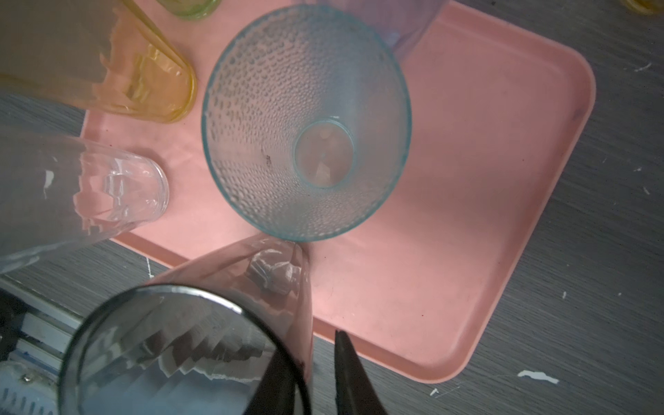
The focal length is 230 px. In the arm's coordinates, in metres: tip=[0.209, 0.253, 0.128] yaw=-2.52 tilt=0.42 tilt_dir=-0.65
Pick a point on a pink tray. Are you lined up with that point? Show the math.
Pink tray: at (409, 278)
Spot straight below the gripper: (332, 261)
Error right in the picture ≈ 0.068 m
Error up in the picture ≈ -0.014 m
Picture right, in the arm's axes = (cos(yaw), sin(yaw)) = (cos(-2.52), sin(-2.52)) = (-0.813, -0.582)
Picture up, in the arm's axes = (-sin(yaw), cos(yaw)) = (0.582, -0.813)
Move = error right × picture right + error up × picture up = 0.068 × (-0.813, -0.582) + (-0.014) × (0.582, -0.813) = (-0.063, -0.028) m
Target = tip + move = (0.209, 0.253) + (-0.063, -0.028) = (0.146, 0.225) m
Distance to move = √((-0.063)² + (-0.028)²) = 0.069 m
Lined up (within 0.02 m)? 0.069 ≥ 0.02, so no
